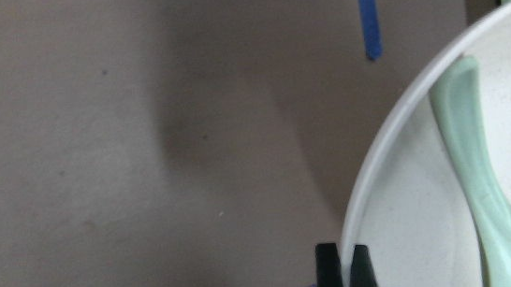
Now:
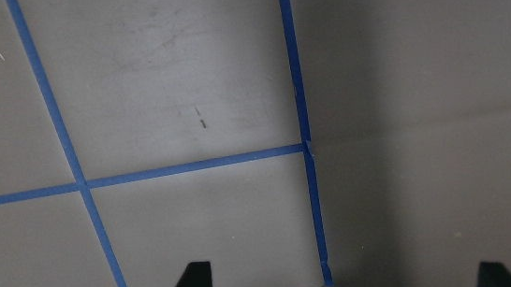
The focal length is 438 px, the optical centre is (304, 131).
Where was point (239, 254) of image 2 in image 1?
out of view
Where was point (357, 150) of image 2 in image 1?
out of view
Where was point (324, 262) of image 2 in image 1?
out of view
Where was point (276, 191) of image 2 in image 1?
out of view
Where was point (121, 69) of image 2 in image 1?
out of view
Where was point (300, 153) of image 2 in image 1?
out of view
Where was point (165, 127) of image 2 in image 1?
out of view
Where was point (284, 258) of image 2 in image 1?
out of view
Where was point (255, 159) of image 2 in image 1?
out of view
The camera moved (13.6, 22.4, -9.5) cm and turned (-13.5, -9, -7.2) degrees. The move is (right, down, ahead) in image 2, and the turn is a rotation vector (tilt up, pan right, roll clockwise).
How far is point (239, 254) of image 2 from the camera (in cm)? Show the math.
Match in image 1: out of view, so can't triangulate
Estimated depth ≈ 53.1 cm
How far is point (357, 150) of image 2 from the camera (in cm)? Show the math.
Match in image 1: out of view, so can't triangulate
Estimated depth ≈ 49.1 cm
